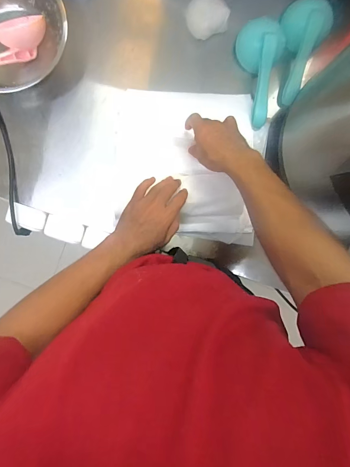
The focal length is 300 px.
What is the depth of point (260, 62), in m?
0.55
